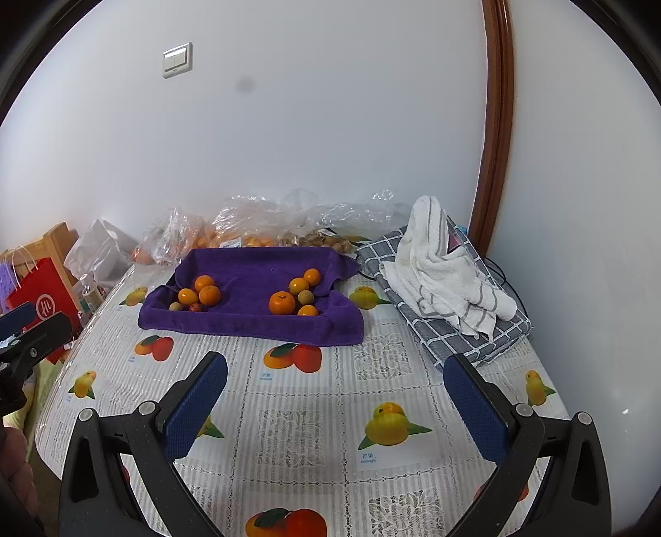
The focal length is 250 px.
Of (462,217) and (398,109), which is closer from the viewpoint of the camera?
(398,109)

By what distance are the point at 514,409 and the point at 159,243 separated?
0.686m

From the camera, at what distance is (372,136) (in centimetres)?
52.0

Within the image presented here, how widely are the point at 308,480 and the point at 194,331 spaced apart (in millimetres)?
290

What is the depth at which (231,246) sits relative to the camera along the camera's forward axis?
1.816ft

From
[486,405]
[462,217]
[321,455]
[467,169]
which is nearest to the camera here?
[486,405]

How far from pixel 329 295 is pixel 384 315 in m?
0.097

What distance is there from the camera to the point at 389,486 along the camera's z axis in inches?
7.96

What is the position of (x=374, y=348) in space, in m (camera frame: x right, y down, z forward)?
(0.057, 0.100, 0.364)

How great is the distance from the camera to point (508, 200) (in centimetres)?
51.2

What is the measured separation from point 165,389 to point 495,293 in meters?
0.541

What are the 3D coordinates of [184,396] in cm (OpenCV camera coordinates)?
(-5.2, 4.0, 7.0)

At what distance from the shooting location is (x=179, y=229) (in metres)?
0.533

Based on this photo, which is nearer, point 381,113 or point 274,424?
point 274,424

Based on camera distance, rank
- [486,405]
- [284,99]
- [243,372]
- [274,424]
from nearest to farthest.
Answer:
1. [486,405]
2. [274,424]
3. [243,372]
4. [284,99]

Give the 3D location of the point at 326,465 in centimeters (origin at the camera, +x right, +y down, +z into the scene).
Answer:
(-1.0, 20.1, 22.4)

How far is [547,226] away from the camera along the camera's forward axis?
388 mm

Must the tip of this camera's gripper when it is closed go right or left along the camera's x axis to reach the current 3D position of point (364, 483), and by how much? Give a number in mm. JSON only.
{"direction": "right", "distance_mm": 29}

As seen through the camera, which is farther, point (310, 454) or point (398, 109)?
point (398, 109)

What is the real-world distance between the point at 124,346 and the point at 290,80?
64.1 centimetres

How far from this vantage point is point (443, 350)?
0.321 metres

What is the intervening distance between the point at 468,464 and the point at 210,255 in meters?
0.599

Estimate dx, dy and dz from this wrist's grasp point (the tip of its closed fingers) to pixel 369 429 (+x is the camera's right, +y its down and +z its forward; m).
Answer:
(0.039, 0.138, 0.133)

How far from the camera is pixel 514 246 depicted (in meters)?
0.507

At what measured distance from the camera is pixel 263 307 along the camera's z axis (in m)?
0.424

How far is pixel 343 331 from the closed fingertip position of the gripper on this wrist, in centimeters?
24.2

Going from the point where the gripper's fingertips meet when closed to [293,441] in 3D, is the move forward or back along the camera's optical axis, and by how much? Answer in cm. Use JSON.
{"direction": "forward", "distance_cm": 11.8}
